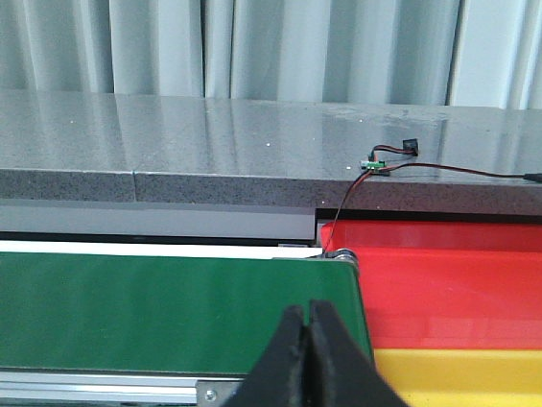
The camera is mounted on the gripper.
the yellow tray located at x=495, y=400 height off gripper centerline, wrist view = 192 millimetres down
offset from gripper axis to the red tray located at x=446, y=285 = 152 millimetres right; 190 millimetres down
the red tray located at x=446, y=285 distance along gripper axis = 365 millimetres
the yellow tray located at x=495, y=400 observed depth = 364 millimetres
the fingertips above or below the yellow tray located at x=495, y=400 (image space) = above
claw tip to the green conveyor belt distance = 273 millimetres
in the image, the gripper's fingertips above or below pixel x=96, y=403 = above
